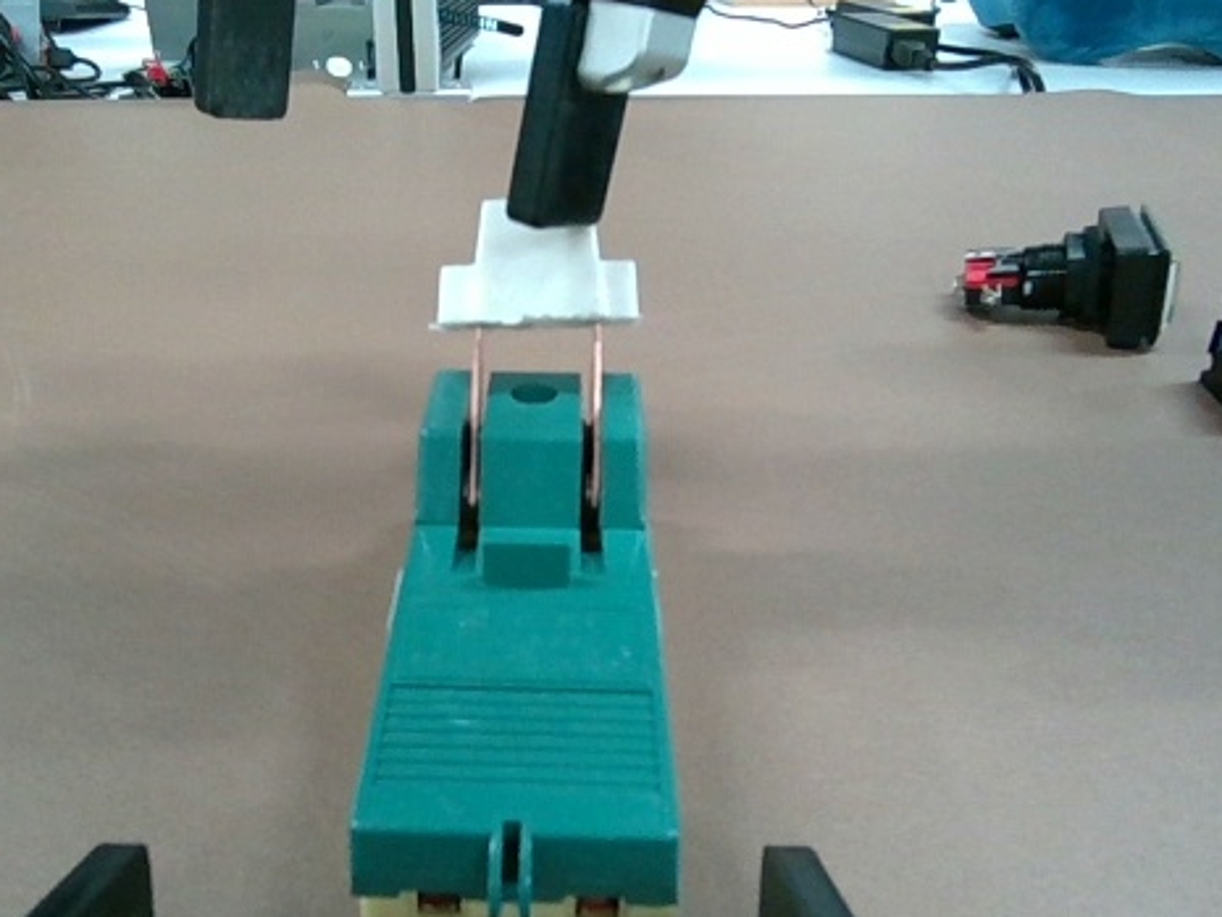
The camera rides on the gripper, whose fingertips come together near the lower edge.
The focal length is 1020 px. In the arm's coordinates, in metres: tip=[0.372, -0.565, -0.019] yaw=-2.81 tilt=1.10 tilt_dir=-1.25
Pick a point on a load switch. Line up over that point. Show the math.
Load switch: pixel (513, 694)
Going straight down, the gripper lands at: (456, 906)
Error right in the picture ≈ 0.010 m
Error up in the picture ≈ 0.006 m
Picture right, in the arm's axes = (cos(yaw), sin(yaw)) = (cos(-2.81), sin(-2.81)) = (-0.946, -0.326)
Picture up, in the arm's axes = (-sin(yaw), cos(yaw)) = (0.326, -0.946)
Move = error right × picture right + error up × picture up = 0.010 × (-0.946, -0.326) + 0.006 × (0.326, -0.946) = (-0.008, -0.009) m
Goal = tip + move = (0.372, -0.565) + (-0.008, -0.009) = (0.364, -0.574) m
Length of the move = √((-0.008)² + (-0.009)²) = 0.012 m
Lined up before moving (within 0.02 m)? 0.012 < 0.02, so yes
